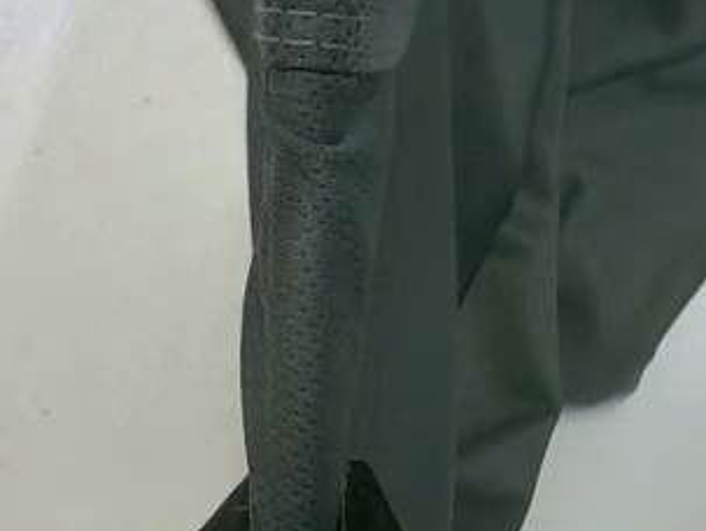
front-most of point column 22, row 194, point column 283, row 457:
point column 283, row 457
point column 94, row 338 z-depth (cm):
33.0
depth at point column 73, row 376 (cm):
32.9
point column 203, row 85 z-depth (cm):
33.6
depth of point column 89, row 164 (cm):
33.5
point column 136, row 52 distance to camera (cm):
33.7
